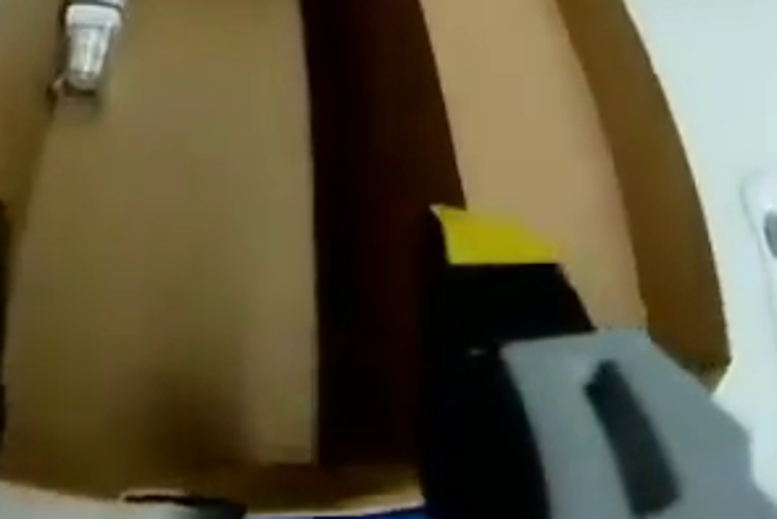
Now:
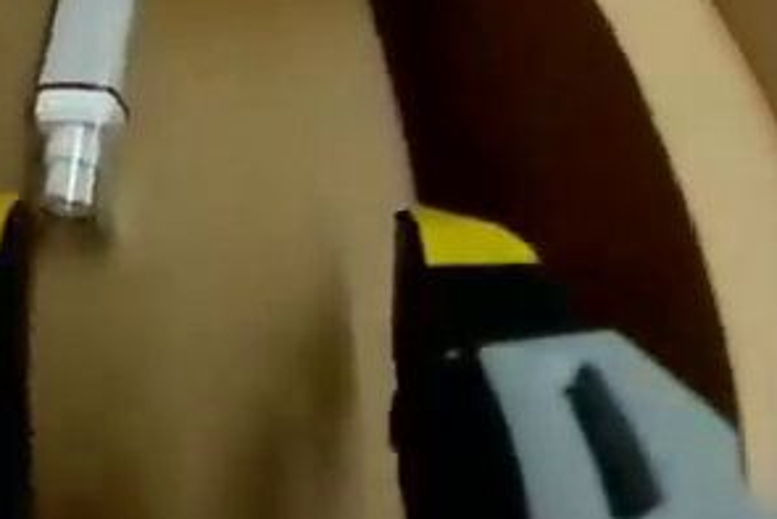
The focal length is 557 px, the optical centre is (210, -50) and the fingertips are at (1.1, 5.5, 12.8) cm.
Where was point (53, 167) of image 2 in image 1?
[75, 52]
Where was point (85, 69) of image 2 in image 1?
out of view
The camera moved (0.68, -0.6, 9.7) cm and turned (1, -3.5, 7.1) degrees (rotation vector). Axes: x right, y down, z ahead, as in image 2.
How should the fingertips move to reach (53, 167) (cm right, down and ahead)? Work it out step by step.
In image 1: (75, 52)
Lens distortion: too large to triangulate
Estimated depth ≈ 15.4 cm
Right of the camera ≈ -4.7 cm
Down from the camera ≈ 6.5 cm
From the fingertips = (right, down, depth) - fingertips = (-4.7, 6.5, 15.4) - (1.1, 5.5, 12.8) = (-5.8, 1.0, 2.6) cm
Would closing now pinch that exact spot? no
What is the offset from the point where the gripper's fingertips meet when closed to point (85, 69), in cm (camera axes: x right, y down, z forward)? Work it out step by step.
In image 1: out of view, so can't triangulate
Estimated depth ≈ 17.4 cm
Right of the camera ≈ -4.0 cm
Down from the camera ≈ 3.9 cm
From the fingertips = (right, down, depth) - fingertips = (-4.0, 3.9, 17.4) - (1.1, 5.5, 12.8) = (-5.1, -1.6, 4.6) cm
Would closing now pinch that exact spot? no
